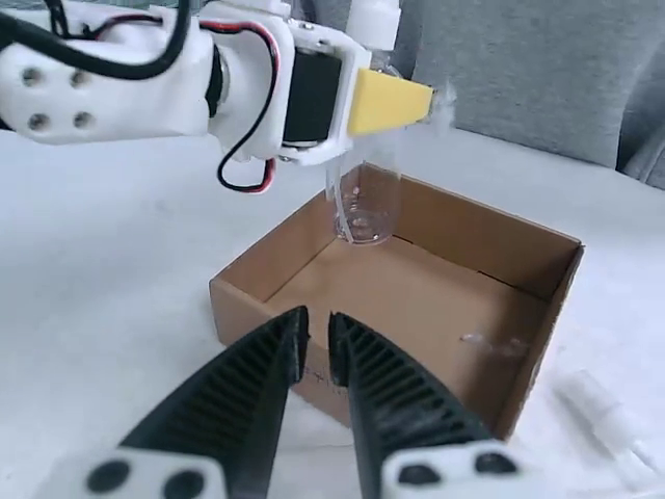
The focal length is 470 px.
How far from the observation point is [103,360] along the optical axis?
0.267 metres

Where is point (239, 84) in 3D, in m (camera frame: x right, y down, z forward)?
(-0.033, -0.055, 0.156)

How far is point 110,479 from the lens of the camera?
6.9 centimetres

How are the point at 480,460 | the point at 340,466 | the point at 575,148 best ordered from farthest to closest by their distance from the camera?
the point at 575,148
the point at 340,466
the point at 480,460

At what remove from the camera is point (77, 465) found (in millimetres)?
72

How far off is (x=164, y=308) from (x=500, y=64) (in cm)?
35.3

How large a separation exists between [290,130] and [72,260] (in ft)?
0.776

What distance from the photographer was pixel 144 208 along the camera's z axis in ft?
1.228

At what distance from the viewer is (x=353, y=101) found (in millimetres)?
174

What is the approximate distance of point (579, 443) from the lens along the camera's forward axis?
24.6 cm

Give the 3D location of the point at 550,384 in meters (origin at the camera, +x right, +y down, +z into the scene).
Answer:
(0.122, 0.078, 0.272)

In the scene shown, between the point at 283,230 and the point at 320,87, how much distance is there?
0.135 m

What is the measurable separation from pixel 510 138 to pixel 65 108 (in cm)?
43.3

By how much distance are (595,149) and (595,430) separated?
11.06 inches

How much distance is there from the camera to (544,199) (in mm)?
416

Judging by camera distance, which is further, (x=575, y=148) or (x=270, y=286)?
(x=575, y=148)

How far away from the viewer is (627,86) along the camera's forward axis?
384 mm

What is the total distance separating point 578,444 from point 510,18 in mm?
339

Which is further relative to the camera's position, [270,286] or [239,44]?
[270,286]

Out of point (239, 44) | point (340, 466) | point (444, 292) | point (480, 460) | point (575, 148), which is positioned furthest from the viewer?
point (575, 148)

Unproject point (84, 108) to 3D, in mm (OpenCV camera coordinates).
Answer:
(-64, -36, 119)

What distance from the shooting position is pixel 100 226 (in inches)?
13.97

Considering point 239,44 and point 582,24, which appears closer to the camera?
point 239,44
